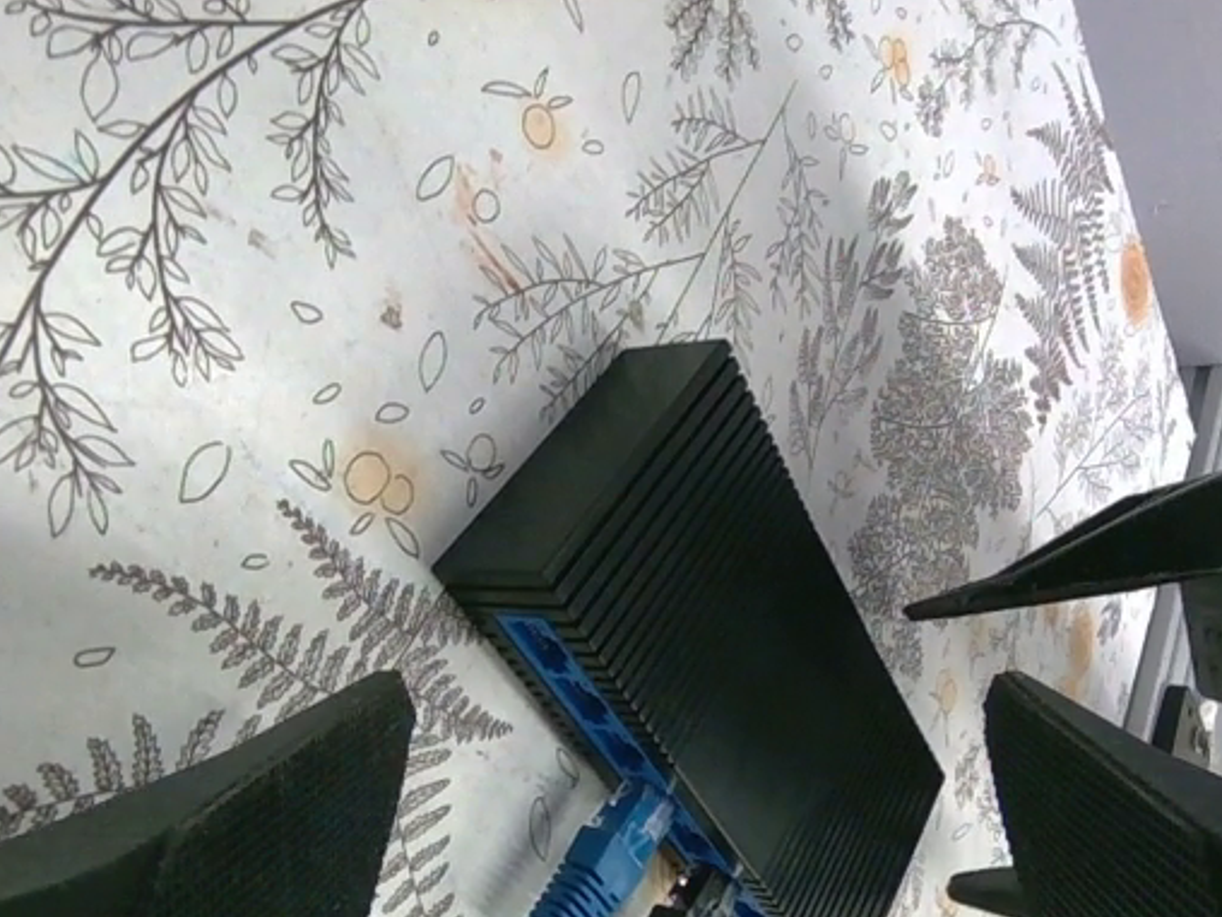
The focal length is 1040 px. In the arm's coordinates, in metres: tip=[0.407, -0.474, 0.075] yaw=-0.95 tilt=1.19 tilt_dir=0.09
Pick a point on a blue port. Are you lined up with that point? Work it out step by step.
Blue port: pixel (528, 631)
Where the gripper would land if lowered straight down: (453, 667)
Error right in the image ≈ 0.008 m
Error up in the image ≈ 0.006 m
Image right, in the arm's axes = (cos(yaw), sin(yaw)) = (cos(-0.95), sin(-0.95)) = (0.582, -0.813)
Image up, in the arm's axes = (-sin(yaw), cos(yaw)) = (0.813, 0.582)
Move = error right · image right + error up · image up = 0.008 · (0.582, -0.813) + 0.006 · (0.813, 0.582) = (0.010, -0.003) m
Target = tip + move = (0.407, -0.474) + (0.010, -0.003) = (0.417, -0.477) m
Distance to move = √(0.010² + (-0.003)²) = 0.010 m
Lined up (within 0.02 m)? 0.010 < 0.02, so yes
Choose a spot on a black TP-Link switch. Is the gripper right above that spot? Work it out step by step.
Black TP-Link switch: pixel (643, 578)
Where the gripper would land if lowered straight down: (453, 667)
Error right in the image ≈ 0.020 m
Error up in the image ≈ 0.015 m
Image right, in the arm's axes = (cos(yaw), sin(yaw)) = (cos(-0.95), sin(-0.95)) = (0.582, -0.813)
Image up, in the arm's axes = (-sin(yaw), cos(yaw)) = (0.813, 0.582)
Move = error right · image right + error up · image up = 0.020 · (0.582, -0.813) + 0.015 · (0.813, 0.582) = (0.024, -0.008) m
Target = tip + move = (0.407, -0.474) + (0.024, -0.008) = (0.431, -0.482) m
Distance to move = √(0.024² + (-0.008)²) = 0.025 m
Lined up (within 0.02 m)? 0.025 ≥ 0.02, so no
